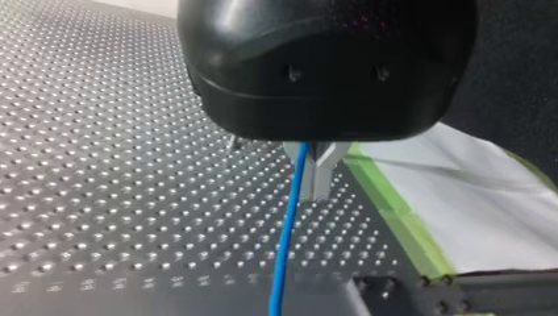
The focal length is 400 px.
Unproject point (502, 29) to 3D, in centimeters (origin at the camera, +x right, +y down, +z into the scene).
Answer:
(40.7, -26.2, 74.7)

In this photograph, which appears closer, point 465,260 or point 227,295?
point 227,295

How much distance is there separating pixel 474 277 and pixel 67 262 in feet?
1.255

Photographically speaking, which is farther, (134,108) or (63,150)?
(134,108)

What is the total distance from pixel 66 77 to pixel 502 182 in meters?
0.671

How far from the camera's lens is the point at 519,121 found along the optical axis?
77.9 centimetres

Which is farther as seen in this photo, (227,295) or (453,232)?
(453,232)

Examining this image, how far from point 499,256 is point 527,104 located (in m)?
0.424

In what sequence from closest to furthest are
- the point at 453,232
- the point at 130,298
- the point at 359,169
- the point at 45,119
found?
the point at 130,298
the point at 45,119
the point at 453,232
the point at 359,169

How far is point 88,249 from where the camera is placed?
30.0 cm

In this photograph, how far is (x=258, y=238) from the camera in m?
0.365

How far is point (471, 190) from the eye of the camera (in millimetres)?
603

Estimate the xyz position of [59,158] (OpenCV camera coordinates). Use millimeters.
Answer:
(-208, -11, 373)

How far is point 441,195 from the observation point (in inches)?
21.71

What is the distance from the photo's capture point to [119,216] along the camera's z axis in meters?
0.335

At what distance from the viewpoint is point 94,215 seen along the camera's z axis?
1.077 feet

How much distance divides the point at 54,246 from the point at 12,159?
0.368ft

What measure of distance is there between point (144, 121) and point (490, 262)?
0.427 metres

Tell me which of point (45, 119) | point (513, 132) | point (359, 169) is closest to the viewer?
point (45, 119)

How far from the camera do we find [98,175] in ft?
1.215

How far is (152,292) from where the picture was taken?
0.940ft

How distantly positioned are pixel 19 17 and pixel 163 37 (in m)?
0.217

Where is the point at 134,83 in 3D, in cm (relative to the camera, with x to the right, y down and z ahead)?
(-19.9, -11.6, 53.7)
